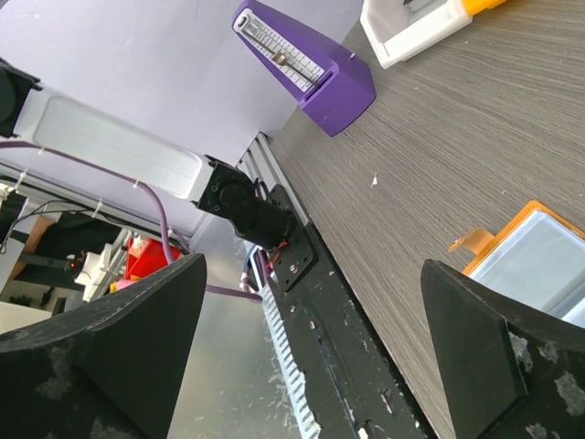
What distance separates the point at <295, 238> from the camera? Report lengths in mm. The range from the camera to the point at <295, 238> is 545mm.
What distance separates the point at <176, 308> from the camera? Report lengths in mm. The range from the camera to the point at <176, 308> is 123mm.
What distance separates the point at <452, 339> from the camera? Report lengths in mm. The range from the camera to the point at <452, 339> is 112mm.
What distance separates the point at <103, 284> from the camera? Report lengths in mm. The range from the camera to the point at <103, 284> is 1391mm.
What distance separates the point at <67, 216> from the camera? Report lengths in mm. The range from the camera to the point at <67, 216> is 1494mm.
